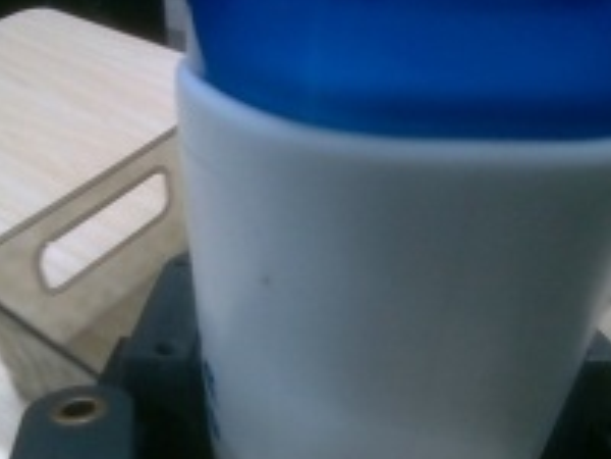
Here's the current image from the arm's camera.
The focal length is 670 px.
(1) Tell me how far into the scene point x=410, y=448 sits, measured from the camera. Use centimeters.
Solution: About 6.2cm from the camera.
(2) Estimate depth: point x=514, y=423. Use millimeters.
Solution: I'd estimate 63mm.
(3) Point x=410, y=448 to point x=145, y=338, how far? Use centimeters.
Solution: Close to 3.3cm.
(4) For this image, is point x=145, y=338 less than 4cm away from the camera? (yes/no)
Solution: no
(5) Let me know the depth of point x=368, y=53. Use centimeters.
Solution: Maybe 4.4cm.
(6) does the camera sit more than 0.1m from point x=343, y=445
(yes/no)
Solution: no
